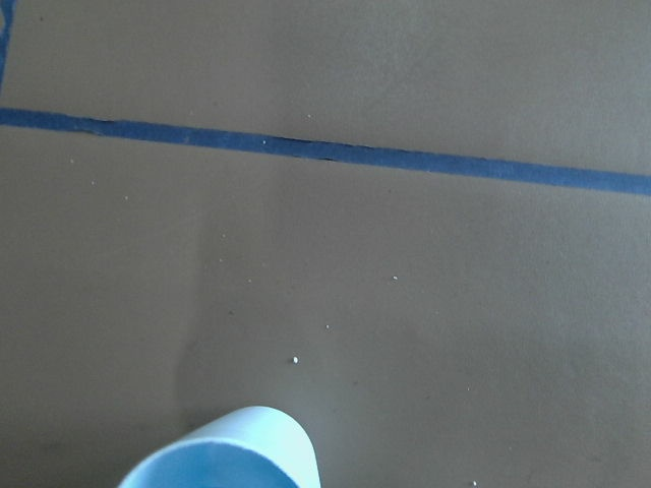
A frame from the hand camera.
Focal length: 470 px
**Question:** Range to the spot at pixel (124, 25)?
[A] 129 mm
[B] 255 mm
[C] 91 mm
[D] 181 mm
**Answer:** [B]

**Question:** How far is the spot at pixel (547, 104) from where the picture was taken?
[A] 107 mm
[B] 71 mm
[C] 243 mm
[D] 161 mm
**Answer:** [C]

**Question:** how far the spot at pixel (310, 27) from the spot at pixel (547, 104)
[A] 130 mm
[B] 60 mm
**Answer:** [A]

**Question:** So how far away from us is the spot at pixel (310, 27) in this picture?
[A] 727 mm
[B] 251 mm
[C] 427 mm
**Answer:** [B]

